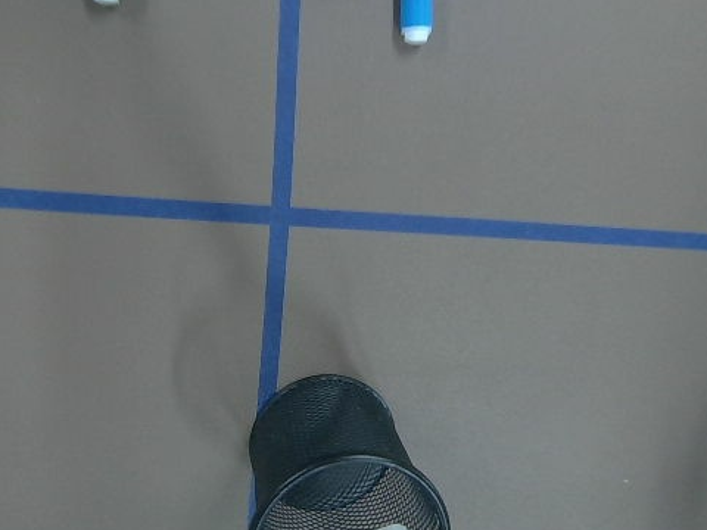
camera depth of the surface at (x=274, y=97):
13.5in
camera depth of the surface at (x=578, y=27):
14.2in
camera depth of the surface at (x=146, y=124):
13.2in
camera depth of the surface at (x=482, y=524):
16.6in
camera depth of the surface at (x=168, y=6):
12.8in
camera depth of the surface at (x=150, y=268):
13.9in
